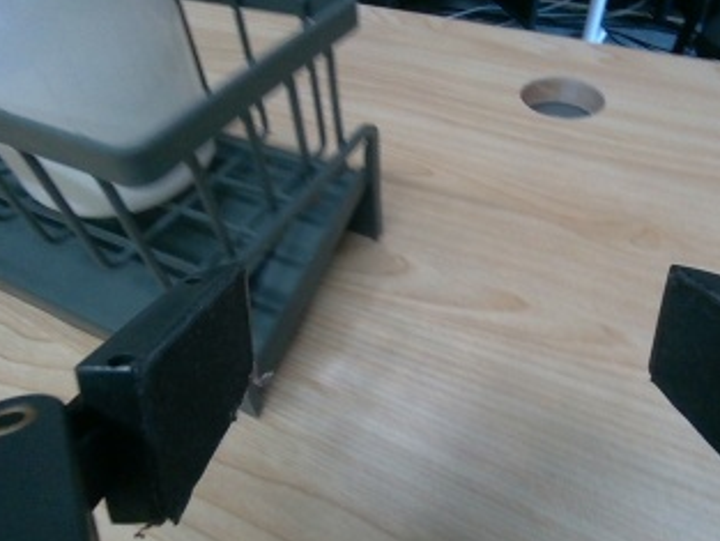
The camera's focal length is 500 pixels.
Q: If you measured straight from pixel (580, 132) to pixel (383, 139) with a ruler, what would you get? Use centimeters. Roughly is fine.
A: ~11 cm.
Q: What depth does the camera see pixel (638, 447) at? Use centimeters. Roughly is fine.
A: ~15 cm.
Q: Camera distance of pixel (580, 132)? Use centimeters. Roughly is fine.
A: ~27 cm.
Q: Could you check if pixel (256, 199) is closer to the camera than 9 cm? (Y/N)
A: N.
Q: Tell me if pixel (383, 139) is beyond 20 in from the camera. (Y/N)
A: N.
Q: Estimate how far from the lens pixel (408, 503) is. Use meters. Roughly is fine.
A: ~0.15 m.
